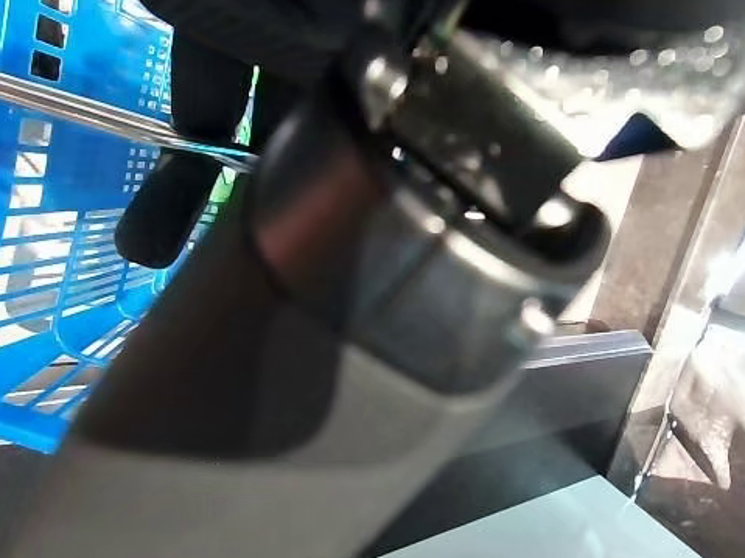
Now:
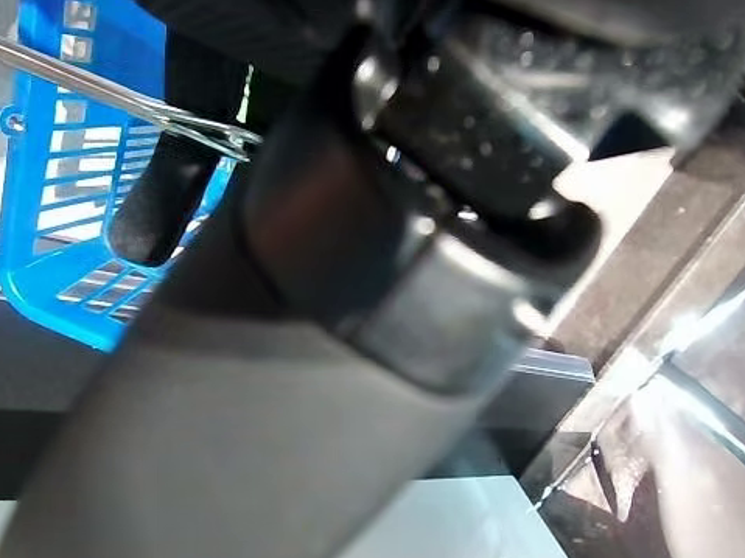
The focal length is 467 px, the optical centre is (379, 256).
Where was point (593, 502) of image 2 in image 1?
[689, 478]
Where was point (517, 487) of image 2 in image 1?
[607, 485]
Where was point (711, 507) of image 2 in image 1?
out of view
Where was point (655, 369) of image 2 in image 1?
[706, 319]
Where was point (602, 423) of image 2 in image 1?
[671, 392]
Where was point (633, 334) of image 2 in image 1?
[675, 291]
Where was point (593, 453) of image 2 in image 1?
[672, 425]
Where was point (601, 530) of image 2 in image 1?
[707, 505]
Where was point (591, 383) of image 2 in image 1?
[649, 353]
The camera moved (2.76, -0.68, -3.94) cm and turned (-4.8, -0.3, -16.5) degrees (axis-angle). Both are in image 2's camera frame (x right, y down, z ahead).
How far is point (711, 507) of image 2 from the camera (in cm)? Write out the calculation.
In image 1: out of view, so can't triangulate
Depth by eye ≈ 93.7 cm
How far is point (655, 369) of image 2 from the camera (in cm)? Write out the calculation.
In image 1: (706, 319)
Lens distortion: small
With the camera's turn undone = (706, 319) rotated by (4.8, 0.3, 16.5) degrees = (679, 369)
Parallax in x = 679 - 655 = 24 px
Pixels from centre = 679 - 379 = 300 px
Depth = (focal length * move right - pixels from centre * move ahead) / parallax = (467 * 2.76 - 300 * (-3.94)) / 24 = (1288.92 - (-1182)) / 24 = 2470.92 / 24 = 103.0 cm
